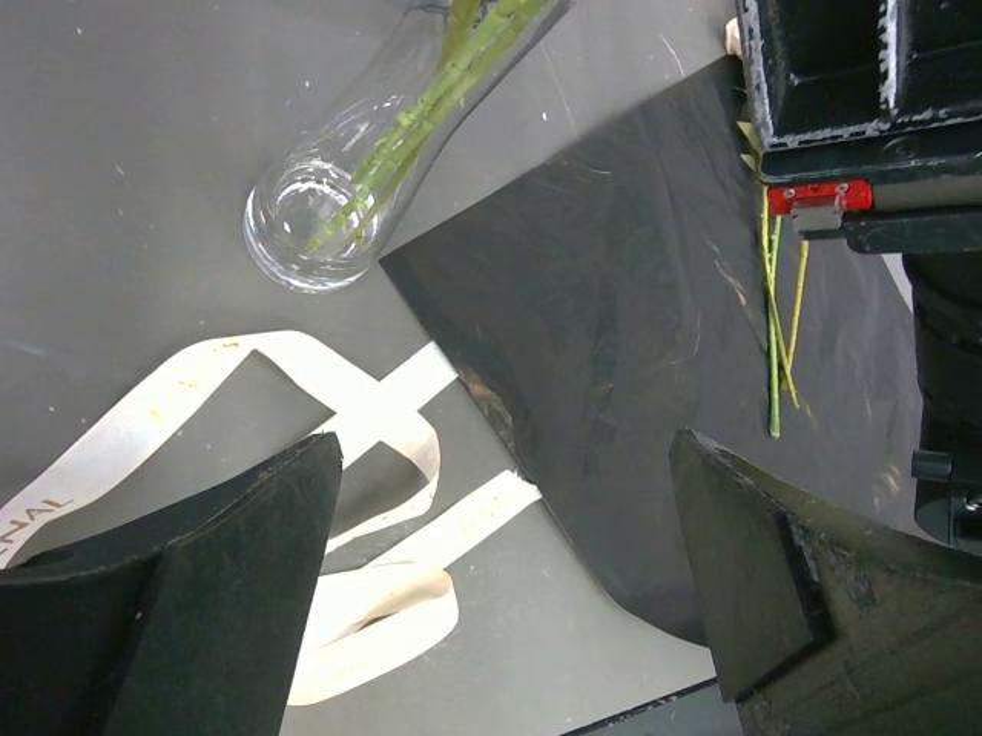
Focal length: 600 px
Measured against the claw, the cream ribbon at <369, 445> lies left.
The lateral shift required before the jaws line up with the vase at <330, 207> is 3.7 inches to the left.
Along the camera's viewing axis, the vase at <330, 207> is 12.9 inches out.
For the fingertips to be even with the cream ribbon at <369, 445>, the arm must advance 3.5 inches.
